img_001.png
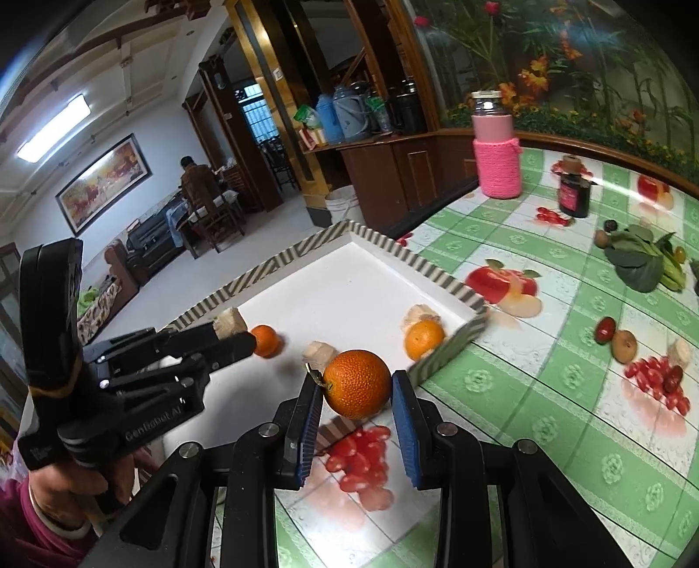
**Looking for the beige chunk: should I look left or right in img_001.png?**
left

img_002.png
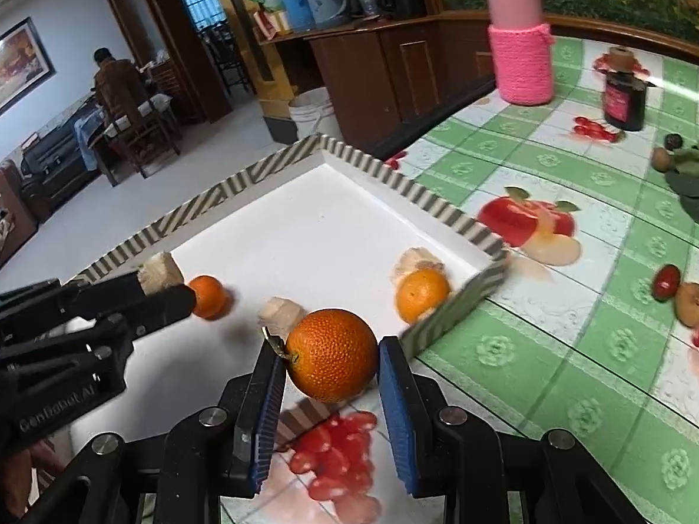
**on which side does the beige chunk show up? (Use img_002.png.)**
left

